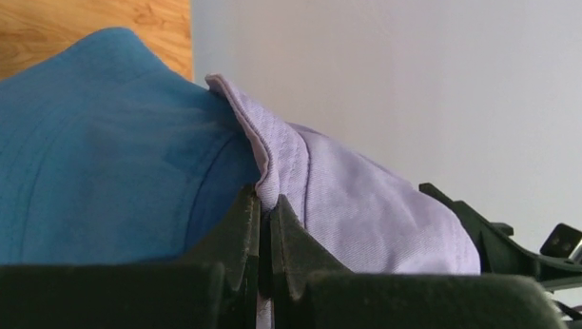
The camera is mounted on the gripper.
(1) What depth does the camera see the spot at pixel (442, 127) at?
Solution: 73.2 cm
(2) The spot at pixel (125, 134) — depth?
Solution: 18.7 cm
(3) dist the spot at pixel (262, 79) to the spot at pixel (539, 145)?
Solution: 49.2 cm
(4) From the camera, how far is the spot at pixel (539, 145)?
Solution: 70.9 cm
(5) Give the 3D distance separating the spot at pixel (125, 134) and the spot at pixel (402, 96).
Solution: 62.1 cm
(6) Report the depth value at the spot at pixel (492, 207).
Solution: 74.2 cm
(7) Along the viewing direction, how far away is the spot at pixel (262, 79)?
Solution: 77.0 cm
